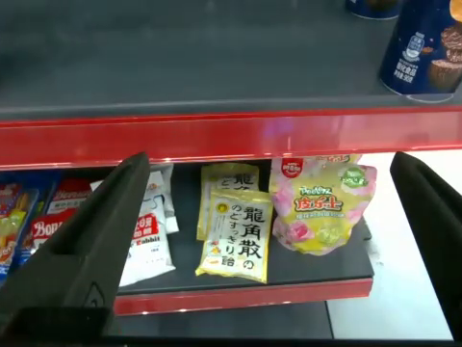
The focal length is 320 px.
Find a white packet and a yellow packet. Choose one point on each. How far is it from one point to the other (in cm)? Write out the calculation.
White packet: at (147, 261), depth ≈ 59.2 cm
Yellow packet: at (236, 247), depth ≈ 60.6 cm
Offset across the image ≈ 16.7 cm
Depth offset = 60.6 - 59.2 = 1.4 cm
Total distance = √(offset across the image² + depth offset²) = √(16.7² + 1.4²) = 16.8 cm
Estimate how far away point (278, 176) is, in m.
0.533
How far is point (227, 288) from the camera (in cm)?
58.4
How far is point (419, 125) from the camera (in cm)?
26.5
